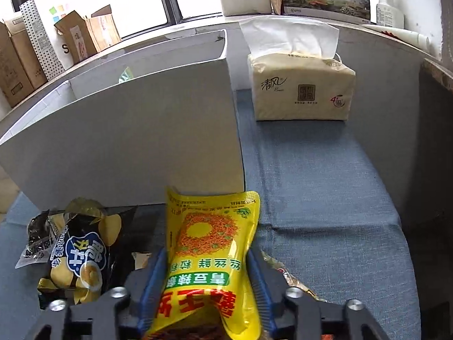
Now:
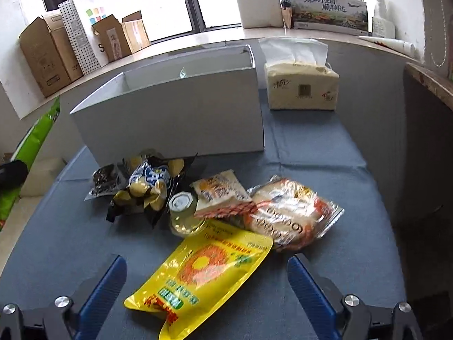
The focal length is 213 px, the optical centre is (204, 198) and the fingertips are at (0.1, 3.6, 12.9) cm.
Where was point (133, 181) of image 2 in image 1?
[53, 265]
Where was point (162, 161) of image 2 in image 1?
[91, 222]
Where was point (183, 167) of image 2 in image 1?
[121, 229]
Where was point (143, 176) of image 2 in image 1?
[64, 256]
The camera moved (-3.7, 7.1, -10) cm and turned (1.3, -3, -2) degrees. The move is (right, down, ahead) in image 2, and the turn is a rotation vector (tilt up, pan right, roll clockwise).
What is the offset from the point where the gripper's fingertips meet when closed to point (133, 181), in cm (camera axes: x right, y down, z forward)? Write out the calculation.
In image 1: (53, 265)
Lens distortion: too large to triangulate
Depth ≈ 23.3 cm
Right of the camera ≈ -8.1 cm
Down from the camera ≈ -1.9 cm
Offset = (right, down, depth) − fingertips = (-8.1, -1.9, 23.3) − (0.1, 3.6, 12.9) = (-8.2, -5.5, 10.4) cm
Would the fingertips close on that exact spot? no
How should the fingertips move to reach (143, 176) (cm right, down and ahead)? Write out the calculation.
In image 1: (64, 256)
Lens distortion: too large to triangulate
Depth ≈ 23.7 cm
Right of the camera ≈ -7.1 cm
Down from the camera ≈ -2.5 cm
Offset = (right, down, depth) − fingertips = (-7.1, -2.5, 23.7) − (0.1, 3.6, 12.9) = (-7.2, -6.1, 10.8) cm
Would the fingertips close on that exact spot? no
